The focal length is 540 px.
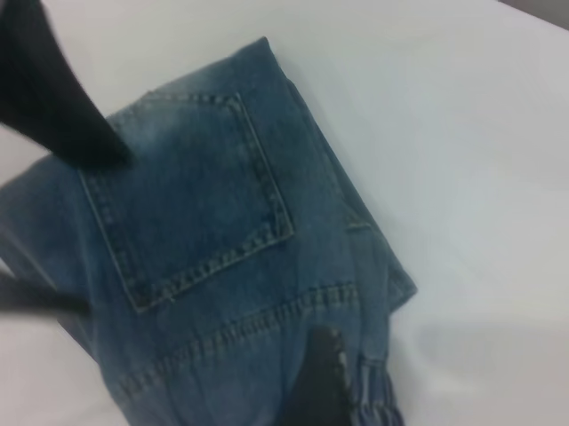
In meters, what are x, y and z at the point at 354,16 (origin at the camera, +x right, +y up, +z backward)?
(0.058, 0.158, -0.427)

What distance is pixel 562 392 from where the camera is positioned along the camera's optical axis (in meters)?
0.333

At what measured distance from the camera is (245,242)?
35.1 centimetres

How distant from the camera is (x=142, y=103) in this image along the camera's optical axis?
15.76 inches

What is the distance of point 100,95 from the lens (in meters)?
0.443

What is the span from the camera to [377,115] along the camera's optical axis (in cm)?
40.2

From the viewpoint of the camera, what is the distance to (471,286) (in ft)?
1.174

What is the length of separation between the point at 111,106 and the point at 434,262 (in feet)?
0.912

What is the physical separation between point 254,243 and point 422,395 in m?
0.145

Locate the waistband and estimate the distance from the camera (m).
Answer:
(378, 405), 0.313 m

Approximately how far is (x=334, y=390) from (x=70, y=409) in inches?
13.17

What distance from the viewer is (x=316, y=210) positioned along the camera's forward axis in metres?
0.346

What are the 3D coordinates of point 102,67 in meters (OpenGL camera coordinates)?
(-0.146, 0.124, -0.449)

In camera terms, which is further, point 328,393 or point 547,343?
point 547,343

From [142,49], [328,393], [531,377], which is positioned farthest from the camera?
[142,49]

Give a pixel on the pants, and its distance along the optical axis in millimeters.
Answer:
[231,265], 349 millimeters

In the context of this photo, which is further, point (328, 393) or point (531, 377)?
point (531, 377)

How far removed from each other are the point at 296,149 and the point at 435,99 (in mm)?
117

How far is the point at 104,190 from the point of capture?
377mm
